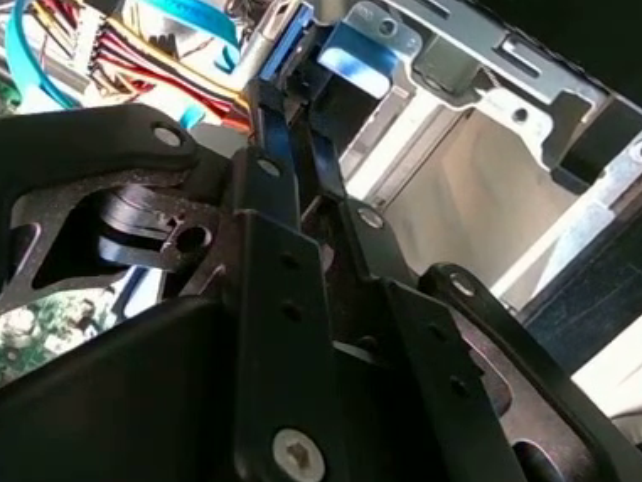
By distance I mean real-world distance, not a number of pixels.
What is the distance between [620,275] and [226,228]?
0.309 feet

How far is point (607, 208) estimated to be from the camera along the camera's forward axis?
15.3 cm

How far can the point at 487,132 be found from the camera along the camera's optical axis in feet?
0.863

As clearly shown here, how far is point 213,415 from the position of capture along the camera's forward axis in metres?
0.073

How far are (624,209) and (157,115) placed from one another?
0.330ft

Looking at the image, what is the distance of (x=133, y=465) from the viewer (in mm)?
65

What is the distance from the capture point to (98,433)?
0.216 feet

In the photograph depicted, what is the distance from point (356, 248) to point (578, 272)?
0.061 m

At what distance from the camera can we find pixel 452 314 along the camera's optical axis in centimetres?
12.1

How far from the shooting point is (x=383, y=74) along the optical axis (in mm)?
144

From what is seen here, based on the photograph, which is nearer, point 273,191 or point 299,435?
point 299,435

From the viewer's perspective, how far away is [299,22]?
151 mm

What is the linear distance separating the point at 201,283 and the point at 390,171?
0.775ft

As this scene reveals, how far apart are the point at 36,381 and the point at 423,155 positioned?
27.3 cm

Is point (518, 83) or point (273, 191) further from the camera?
point (518, 83)

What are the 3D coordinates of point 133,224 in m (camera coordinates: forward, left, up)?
(0.108, 0.031, 0.003)

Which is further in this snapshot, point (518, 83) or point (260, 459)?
point (518, 83)

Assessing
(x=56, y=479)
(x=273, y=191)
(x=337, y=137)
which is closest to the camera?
(x=56, y=479)

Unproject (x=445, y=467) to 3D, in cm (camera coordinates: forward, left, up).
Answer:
(7.9, -1.3, -2.5)

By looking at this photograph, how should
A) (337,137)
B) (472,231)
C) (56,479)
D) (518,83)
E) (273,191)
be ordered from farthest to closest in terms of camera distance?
(472,231) → (337,137) → (518,83) → (273,191) → (56,479)

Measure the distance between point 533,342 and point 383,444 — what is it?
0.158ft

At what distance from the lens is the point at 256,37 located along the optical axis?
158 mm

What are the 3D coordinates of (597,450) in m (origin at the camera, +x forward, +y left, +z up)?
(0.103, -0.039, -0.029)
